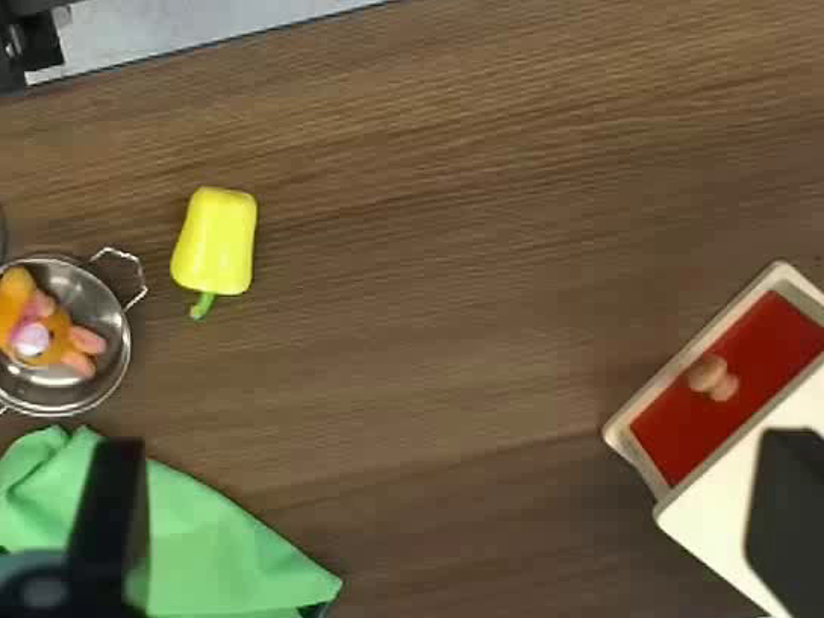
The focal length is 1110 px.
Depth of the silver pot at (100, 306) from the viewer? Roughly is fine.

Approximately 66 cm

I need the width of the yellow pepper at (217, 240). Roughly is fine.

Approximately 4 cm

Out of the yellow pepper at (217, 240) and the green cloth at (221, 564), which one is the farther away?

The green cloth

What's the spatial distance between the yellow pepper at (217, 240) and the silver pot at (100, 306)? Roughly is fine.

Approximately 10 cm

